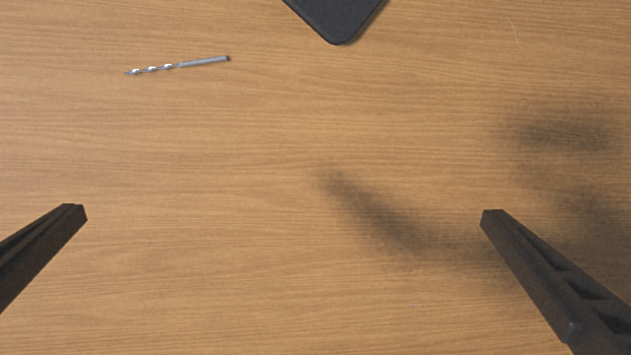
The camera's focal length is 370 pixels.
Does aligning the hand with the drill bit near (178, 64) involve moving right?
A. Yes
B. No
B
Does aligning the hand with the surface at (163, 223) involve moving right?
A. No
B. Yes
A
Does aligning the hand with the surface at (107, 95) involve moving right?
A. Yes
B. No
B
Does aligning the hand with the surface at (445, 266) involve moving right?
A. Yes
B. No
A
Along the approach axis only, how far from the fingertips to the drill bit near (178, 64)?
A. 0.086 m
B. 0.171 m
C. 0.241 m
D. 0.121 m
D
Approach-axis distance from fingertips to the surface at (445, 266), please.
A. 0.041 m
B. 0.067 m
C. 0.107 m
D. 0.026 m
C
